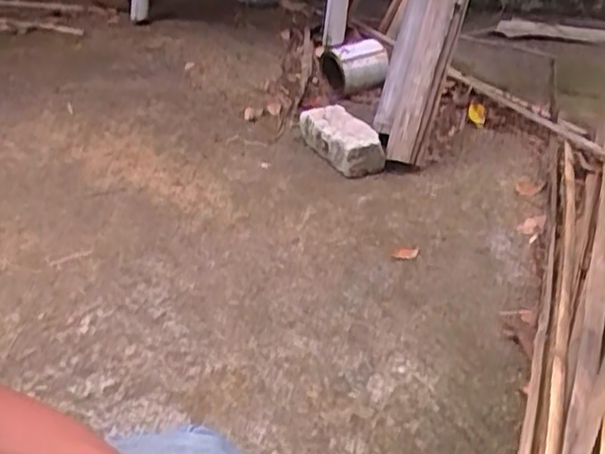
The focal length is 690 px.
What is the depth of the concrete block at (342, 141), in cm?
137.0
